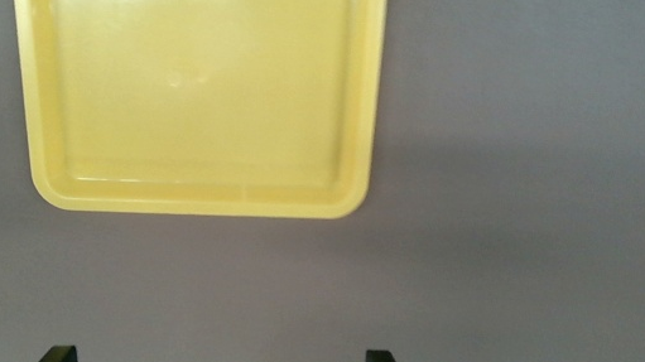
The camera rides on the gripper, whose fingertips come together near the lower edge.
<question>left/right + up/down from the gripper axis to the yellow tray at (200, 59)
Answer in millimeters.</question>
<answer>Shift 43 mm to the left and 141 mm up.</answer>
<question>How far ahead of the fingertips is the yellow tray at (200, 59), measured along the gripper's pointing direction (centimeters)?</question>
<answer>About 33 cm, forward only.</answer>
